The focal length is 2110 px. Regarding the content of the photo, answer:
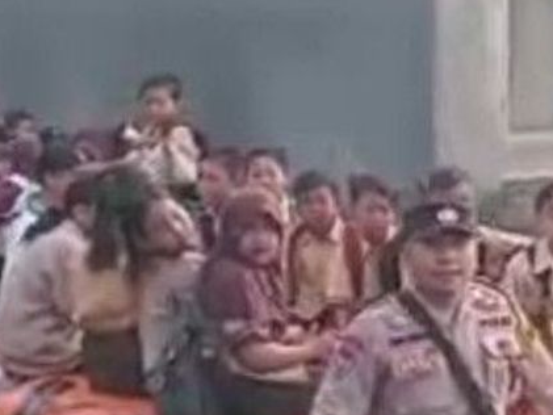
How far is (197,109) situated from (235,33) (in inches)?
35.2

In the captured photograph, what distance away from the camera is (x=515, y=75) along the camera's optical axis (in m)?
17.2

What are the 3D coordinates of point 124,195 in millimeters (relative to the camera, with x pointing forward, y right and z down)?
(8225, -593, -48)

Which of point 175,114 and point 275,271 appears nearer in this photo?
point 275,271

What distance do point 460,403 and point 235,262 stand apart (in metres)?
1.80

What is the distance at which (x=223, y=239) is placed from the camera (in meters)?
7.54

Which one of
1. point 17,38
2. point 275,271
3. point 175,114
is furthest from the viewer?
point 17,38

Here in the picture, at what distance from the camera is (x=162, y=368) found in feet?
25.6

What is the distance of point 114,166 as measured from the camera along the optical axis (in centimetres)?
856

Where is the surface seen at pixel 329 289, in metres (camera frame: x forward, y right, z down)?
(8.74, 0.22, 0.34)

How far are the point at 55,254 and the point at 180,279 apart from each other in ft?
3.04

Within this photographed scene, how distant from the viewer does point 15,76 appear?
20.5 m

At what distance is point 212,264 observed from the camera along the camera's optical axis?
7538 mm

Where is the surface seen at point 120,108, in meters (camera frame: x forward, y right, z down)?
(18.61, -1.38, -0.87)

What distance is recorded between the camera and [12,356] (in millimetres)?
8867

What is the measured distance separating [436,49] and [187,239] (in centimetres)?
668

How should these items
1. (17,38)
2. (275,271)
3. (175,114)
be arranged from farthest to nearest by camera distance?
(17,38), (175,114), (275,271)

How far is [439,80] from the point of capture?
14578 millimetres

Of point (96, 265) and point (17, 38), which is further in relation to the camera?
point (17, 38)

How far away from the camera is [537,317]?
27.4ft

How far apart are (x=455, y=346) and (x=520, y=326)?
0.81 metres

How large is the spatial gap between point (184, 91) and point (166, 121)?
4314mm
